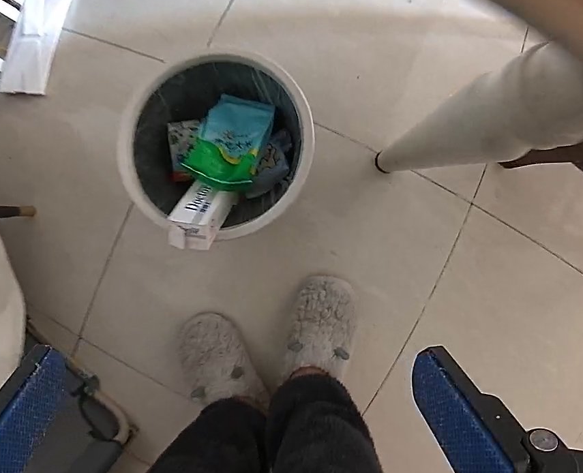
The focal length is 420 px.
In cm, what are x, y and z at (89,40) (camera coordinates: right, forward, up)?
(-42.1, 75.3, 42.4)

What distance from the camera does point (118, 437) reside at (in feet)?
2.311

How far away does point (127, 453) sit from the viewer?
78.2 centimetres

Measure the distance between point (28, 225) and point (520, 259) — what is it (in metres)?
1.041

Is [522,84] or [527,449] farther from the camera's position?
[522,84]

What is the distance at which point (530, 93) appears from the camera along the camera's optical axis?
0.234 m

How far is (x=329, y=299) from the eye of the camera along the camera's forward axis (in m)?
0.722

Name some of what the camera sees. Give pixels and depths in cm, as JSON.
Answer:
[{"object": "white trash bin", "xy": [132, 170], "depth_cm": 50.4}, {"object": "green-and-teal packet", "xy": [231, 146], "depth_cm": 52.7}, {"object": "white carton", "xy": [200, 214], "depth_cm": 46.3}]

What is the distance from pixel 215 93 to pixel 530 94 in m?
0.459

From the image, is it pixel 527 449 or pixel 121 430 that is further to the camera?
pixel 121 430

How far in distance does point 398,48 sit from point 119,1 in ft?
1.946

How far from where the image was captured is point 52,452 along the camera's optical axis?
558 millimetres

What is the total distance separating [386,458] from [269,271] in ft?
1.585

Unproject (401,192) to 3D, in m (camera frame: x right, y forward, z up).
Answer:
(0.208, 0.770, 0.081)

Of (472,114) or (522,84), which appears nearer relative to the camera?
(522,84)

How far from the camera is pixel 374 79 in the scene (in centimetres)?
75.4

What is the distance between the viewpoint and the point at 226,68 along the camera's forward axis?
1.723 feet

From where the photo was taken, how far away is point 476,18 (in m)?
0.742
